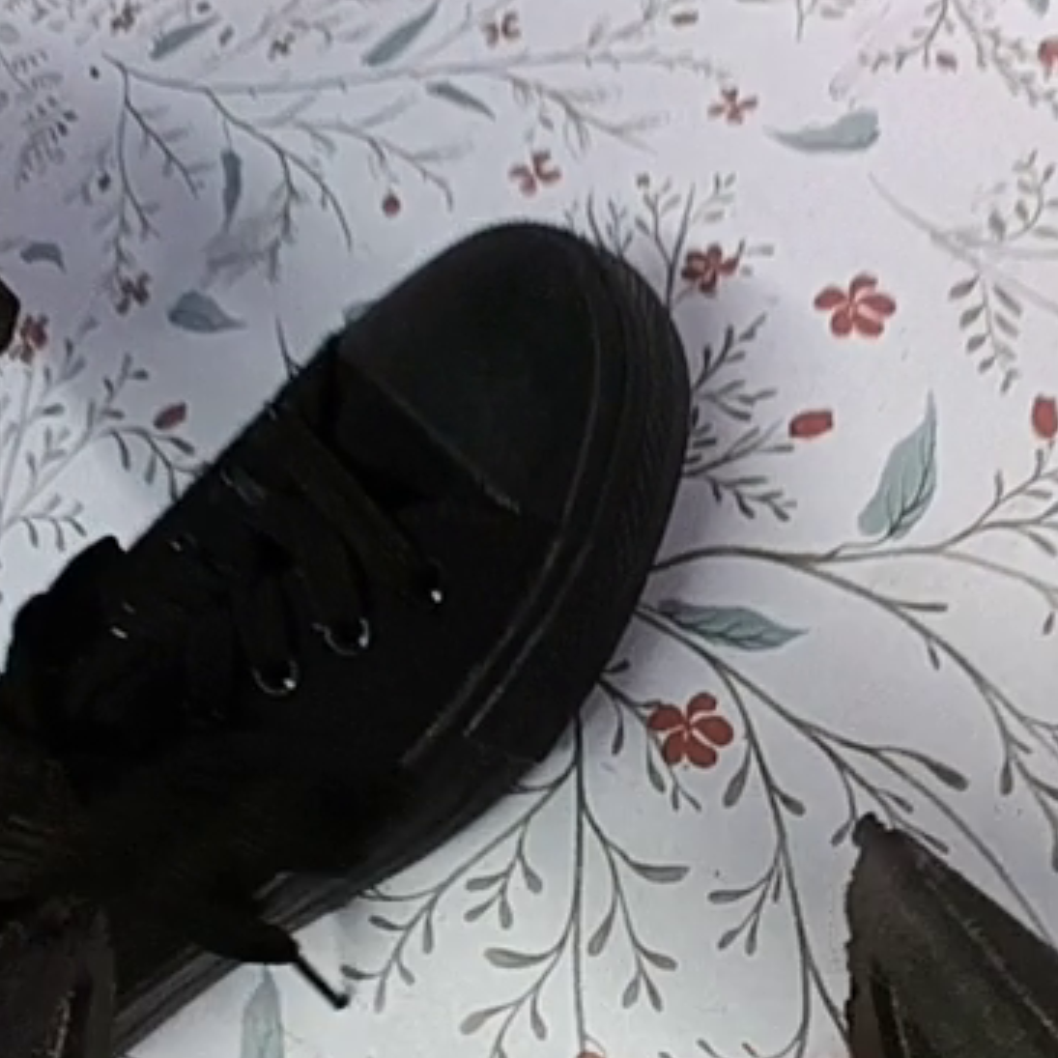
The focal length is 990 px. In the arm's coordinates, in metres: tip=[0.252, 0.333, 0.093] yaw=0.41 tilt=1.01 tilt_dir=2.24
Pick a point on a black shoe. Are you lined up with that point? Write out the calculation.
Black shoe: pixel (250, 705)
Spot straight below the gripper: (661, 896)
Offset right in the image ≈ -0.065 m
Offset up in the image ≈ 0.037 m
Image right, in the arm's axes = (cos(yaw), sin(yaw)) = (cos(0.41), sin(0.41)) = (0.917, 0.399)
Image up, in the arm's axes = (-sin(yaw), cos(yaw)) = (-0.399, 0.917)
Move = offset right · image right + offset up · image up = -0.065 · (0.917, 0.399) + 0.037 · (-0.399, 0.917) = (-0.074, 0.008) m
New position = tip + move = (0.252, 0.333) + (-0.074, 0.008) = (0.178, 0.341) m
Length of the move = √((-0.074)² + 0.008²) = 0.074 m
Lined up (within 0.02 m)? 0.074 ≥ 0.02, so no
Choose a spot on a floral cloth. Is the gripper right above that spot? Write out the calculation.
Floral cloth: pixel (946, 39)
Spot straight below the gripper: (661, 896)
Offset right in the image ≈ 0.099 m
Offset up in the image ≈ 0.188 m
Image right, in the arm's axes = (cos(yaw), sin(yaw)) = (cos(0.41), sin(0.41)) = (0.917, 0.399)
Image up, in the arm's axes = (-sin(yaw), cos(yaw)) = (-0.399, 0.917)
Move = offset right · image right + offset up · image up = 0.099 · (0.917, 0.399) + 0.188 · (-0.399, 0.917) = (0.016, 0.212) m
New position = tip + move = (0.252, 0.333) + (0.016, 0.212) = (0.268, 0.545) m
Length of the move = √(0.016² + 0.212²) = 0.213 m
Lined up (within 0.02 m)? 0.213 ≥ 0.02, so no
